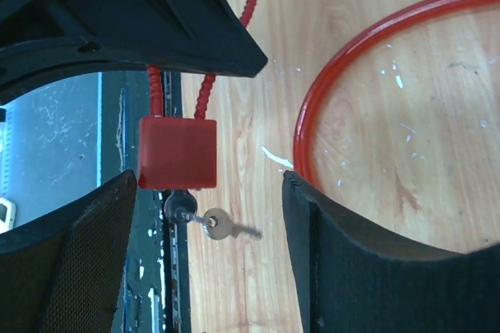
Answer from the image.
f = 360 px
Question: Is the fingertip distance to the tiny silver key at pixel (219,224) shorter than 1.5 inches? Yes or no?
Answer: Yes

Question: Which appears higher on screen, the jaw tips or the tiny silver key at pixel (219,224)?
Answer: The jaw tips

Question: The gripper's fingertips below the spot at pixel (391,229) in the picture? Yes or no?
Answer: No

